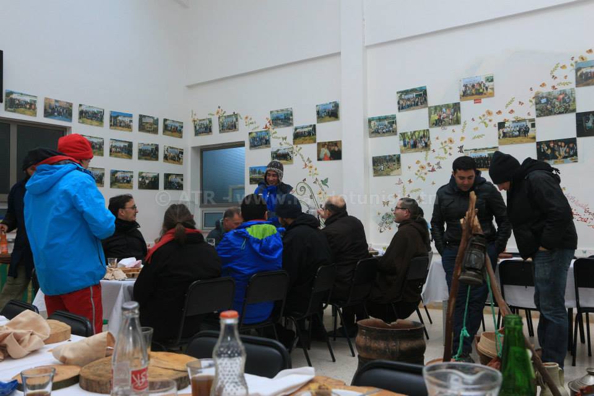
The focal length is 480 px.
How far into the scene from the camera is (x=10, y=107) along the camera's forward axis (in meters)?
6.04

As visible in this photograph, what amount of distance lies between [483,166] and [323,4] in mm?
3356

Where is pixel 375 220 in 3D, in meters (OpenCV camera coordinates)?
(1.09, 0.31, 6.55)

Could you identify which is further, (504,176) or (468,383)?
(504,176)

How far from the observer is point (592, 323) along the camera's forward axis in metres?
5.09

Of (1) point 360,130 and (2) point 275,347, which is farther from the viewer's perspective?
(1) point 360,130

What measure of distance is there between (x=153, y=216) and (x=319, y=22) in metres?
4.04

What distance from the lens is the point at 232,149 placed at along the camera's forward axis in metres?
8.27

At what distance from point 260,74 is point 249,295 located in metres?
5.33

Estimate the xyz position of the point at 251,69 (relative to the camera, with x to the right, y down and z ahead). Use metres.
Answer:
(-0.75, -2.11, 7.81)

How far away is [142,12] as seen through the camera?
25.4 feet

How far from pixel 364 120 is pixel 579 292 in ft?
12.3

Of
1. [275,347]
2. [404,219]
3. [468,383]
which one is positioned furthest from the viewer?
[404,219]

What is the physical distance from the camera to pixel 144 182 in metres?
7.69

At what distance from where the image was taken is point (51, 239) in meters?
2.57

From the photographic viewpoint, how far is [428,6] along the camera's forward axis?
6211 millimetres

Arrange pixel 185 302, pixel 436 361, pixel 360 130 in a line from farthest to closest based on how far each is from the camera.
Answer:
pixel 360 130 > pixel 185 302 > pixel 436 361

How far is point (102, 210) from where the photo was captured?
2.62 meters

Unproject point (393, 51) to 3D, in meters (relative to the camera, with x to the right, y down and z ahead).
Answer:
(1.32, -2.01, 6.52)

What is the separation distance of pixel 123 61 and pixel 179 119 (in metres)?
1.39

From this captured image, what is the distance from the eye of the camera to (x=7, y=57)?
6.00 meters

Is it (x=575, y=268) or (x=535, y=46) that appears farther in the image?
(x=535, y=46)

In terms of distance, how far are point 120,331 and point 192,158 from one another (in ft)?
25.5
